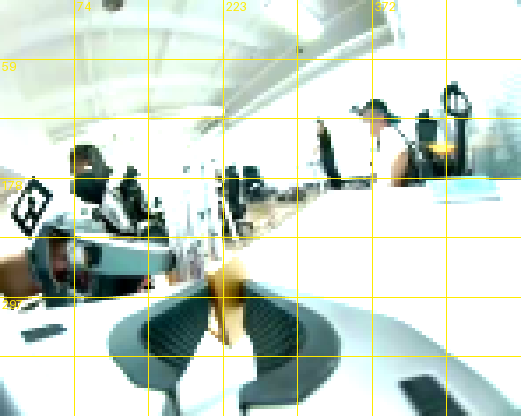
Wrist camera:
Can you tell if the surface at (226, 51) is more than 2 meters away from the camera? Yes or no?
yes
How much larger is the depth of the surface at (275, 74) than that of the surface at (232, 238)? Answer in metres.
0.61 meters
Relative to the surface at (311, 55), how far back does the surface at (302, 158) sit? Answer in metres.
1.60 meters
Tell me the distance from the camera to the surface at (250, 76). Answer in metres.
4.09 meters
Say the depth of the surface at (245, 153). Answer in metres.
5.69 meters
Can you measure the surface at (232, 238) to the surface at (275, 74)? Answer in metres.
4.00 meters
